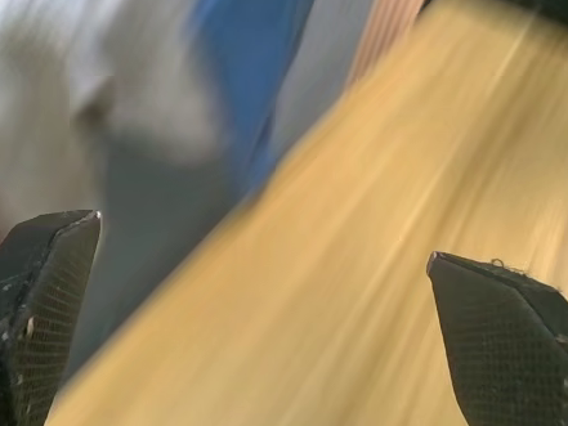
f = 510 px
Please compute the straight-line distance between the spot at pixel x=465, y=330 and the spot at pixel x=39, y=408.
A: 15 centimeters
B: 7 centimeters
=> B
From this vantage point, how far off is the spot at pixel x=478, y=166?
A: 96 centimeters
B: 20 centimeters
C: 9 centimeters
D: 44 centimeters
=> D
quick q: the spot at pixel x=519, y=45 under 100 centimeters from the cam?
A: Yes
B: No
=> A
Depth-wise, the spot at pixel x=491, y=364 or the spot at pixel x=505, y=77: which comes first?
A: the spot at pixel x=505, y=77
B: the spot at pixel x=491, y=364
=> B
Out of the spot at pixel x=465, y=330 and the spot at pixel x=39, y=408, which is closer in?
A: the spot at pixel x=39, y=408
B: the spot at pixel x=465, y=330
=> A
